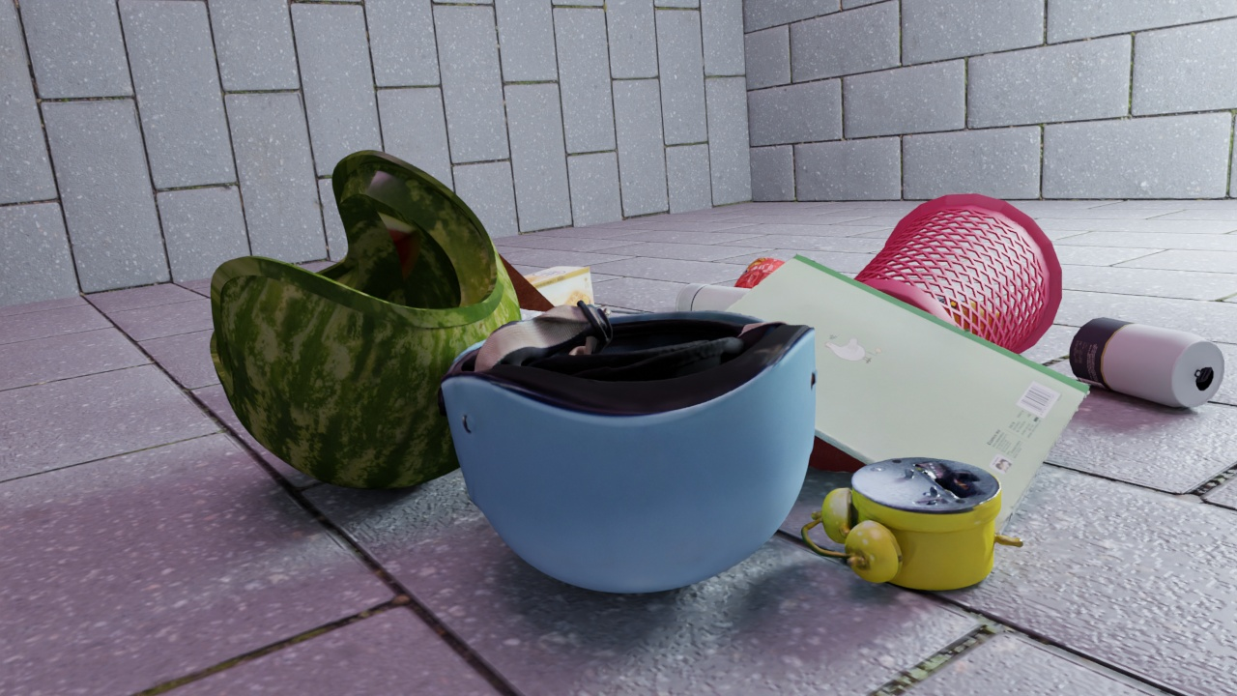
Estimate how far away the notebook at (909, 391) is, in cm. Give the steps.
Endpoints: (728, 310), (1047, 457)
Physical span ≈ 26.1 cm
Span in pixels = √((1047 - 728)² + (457 - 310)²) = 351 px
Focal length ≈ 890 px
Distance from the camera = focal length × physical span / span in pixels = 890 × 26.1 / 351 = 66.2 cm
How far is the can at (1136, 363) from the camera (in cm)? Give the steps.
Endpoints: (1069, 347), (1223, 379)
Physical span ≈ 13.9 cm
Span in pixels = √((1223 - 1069)² + (379 - 347)²) = 157 px
Distance from the camera = focal length × physical span / span in pixels = 890 × 13.9 / 157 = 78.8 cm
